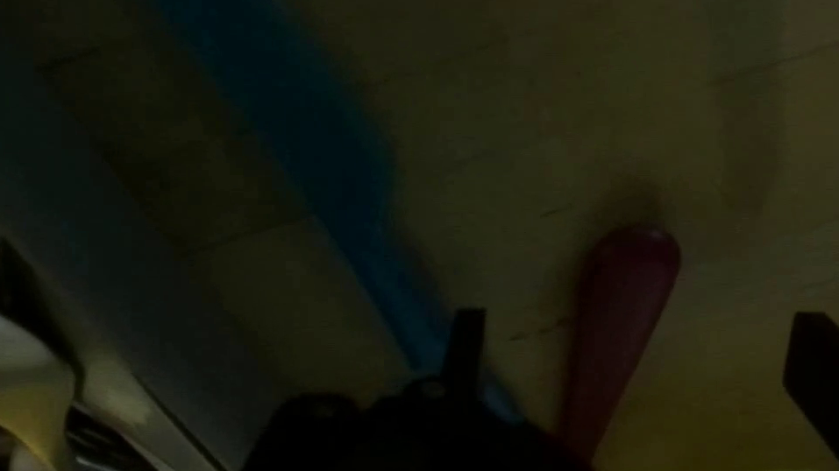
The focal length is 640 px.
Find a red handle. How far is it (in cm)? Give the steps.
Location: (614, 328)
Endpoints: (571, 321), (642, 353)
Size in the image = √((642 − 571)² + (353 − 321)²) = 78 px
True size ≈ 2.2 cm
Depth = focal length × true size / size in the image = 640 × 2.2 / 78 = 18.1 cm
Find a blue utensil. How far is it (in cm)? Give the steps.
Location: (325, 144)
Endpoints: (279, 163), (360, 105)
Size in the image = √((360 − 279)² + (163 − 105)²) = 100 px
True size ≈ 2.3 cm
Depth = focal length × true size / size in the image = 640 × 2.3 / 100 = 14.7 cm
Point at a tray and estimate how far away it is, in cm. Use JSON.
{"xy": [124, 250], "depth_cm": 12.1}
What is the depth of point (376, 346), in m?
0.174
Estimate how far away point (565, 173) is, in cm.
14.9
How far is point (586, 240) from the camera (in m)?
0.160
